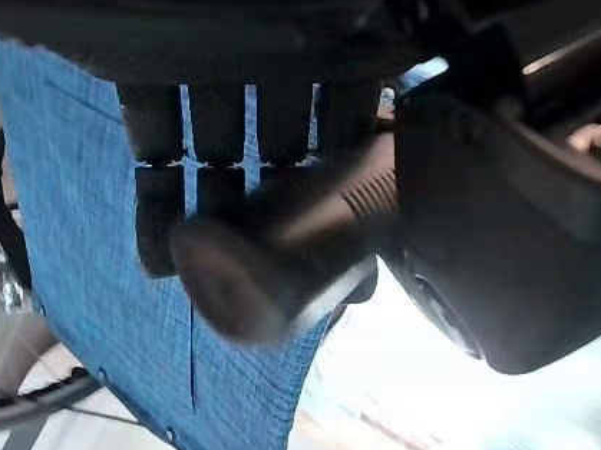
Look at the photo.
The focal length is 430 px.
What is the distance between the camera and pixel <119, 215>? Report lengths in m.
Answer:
The depth is 0.361 m.
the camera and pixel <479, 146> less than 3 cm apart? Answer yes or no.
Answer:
no
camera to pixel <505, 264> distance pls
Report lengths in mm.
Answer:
Maybe 70 mm.
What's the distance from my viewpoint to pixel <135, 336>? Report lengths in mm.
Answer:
Somewhere near 423 mm.
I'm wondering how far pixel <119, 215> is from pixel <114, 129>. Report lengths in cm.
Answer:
It's about 7.6 cm.
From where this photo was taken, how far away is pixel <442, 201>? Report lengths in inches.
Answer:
It's 3.1 in away.
